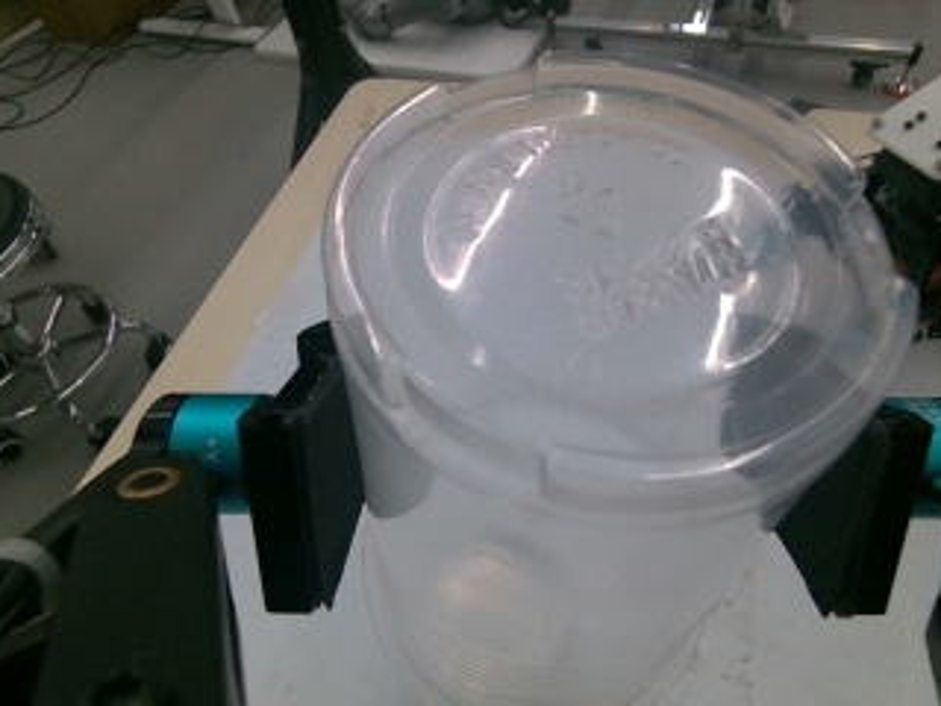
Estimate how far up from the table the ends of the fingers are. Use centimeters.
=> About 26.5 cm
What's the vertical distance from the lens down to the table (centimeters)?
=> About 35.9 cm
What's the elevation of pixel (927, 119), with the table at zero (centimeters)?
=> About 16.1 cm
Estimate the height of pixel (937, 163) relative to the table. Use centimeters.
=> About 15.0 cm
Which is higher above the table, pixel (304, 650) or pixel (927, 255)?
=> Pixel (927, 255)
